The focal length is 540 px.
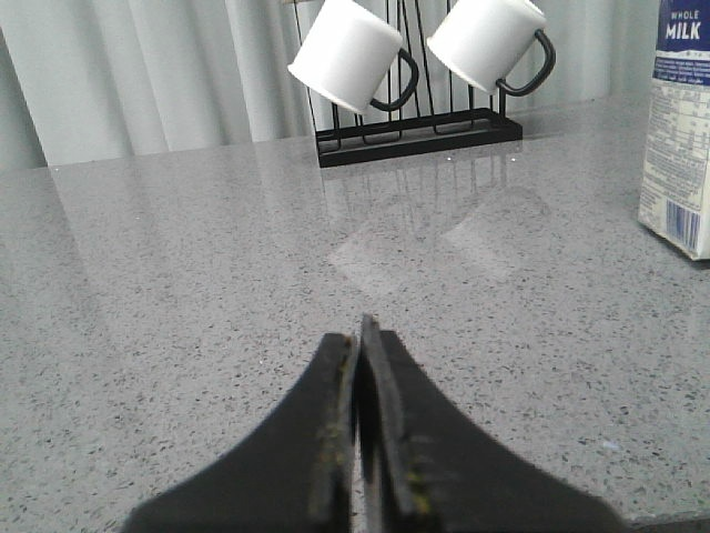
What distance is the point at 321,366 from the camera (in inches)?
3.95

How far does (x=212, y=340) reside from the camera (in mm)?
300

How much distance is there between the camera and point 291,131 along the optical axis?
2.534 feet

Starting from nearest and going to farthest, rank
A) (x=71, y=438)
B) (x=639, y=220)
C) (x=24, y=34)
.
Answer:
(x=71, y=438) → (x=639, y=220) → (x=24, y=34)

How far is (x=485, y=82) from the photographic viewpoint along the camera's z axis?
0.556 meters

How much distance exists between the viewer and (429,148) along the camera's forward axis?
60.7 centimetres

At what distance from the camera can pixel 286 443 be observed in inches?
2.87

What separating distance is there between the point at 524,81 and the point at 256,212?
45.1 centimetres

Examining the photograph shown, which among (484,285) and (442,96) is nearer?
(484,285)

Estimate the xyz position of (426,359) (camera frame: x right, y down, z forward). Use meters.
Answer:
(0.034, 0.056, 0.261)

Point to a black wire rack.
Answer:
(416, 133)

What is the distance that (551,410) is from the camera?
0.221 meters

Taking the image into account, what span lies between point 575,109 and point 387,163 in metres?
0.303

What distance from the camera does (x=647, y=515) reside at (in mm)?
173

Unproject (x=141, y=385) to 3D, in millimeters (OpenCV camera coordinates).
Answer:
(-105, 71, 269)

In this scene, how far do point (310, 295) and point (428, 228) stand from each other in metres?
0.120

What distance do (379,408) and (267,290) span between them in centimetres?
26.6

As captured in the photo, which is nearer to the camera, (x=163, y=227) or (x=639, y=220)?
(x=639, y=220)
